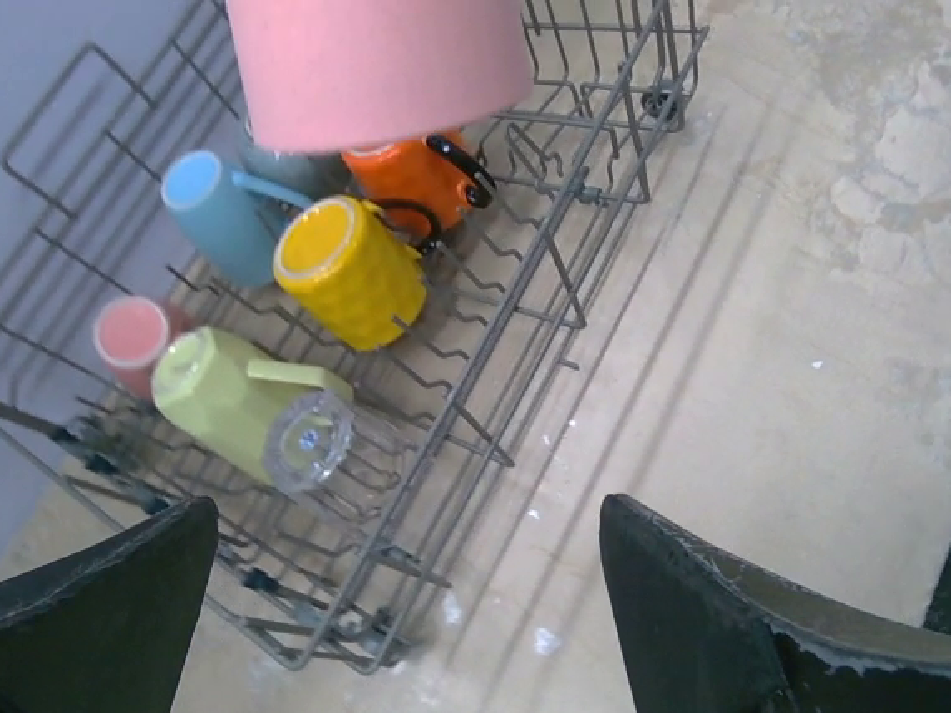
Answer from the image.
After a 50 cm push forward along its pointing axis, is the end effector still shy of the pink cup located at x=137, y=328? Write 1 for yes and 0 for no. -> 0
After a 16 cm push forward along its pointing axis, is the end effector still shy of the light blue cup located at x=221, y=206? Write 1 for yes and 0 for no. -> 1
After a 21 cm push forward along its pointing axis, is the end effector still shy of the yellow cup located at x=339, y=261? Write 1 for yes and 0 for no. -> 1
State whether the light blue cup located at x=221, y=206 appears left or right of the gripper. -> left
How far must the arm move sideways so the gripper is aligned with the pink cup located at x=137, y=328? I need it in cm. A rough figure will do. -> 22 cm left
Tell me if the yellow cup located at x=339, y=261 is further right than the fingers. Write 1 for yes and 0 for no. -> 0
